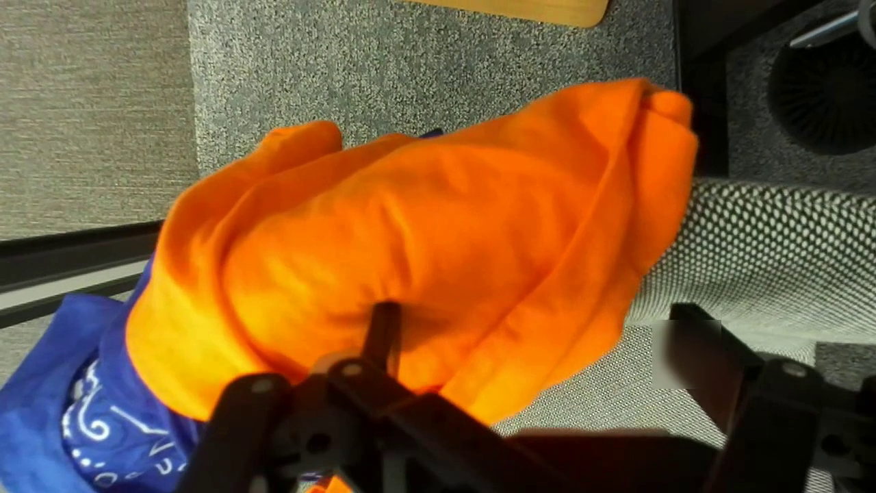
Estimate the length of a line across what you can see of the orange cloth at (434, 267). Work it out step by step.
Physical span ≈ 16.1 cm
Endpoints: (133, 310), (674, 234)
Span in the image = √((674 − 133)² + (310 − 234)²) = 546 px
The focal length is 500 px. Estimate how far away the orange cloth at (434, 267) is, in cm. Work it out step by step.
Distance from the camera = focal length × physical span ÷ span in the image = 500 × 16.1 ÷ 546 = 14.7 cm
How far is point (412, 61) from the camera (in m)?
0.947
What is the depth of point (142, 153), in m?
1.058
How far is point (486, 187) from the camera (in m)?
0.141
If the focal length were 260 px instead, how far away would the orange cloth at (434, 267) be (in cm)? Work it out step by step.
Distance from the camera = focal length × physical span ÷ span in the image = 260 × 16.1 ÷ 546 = 7.7 cm
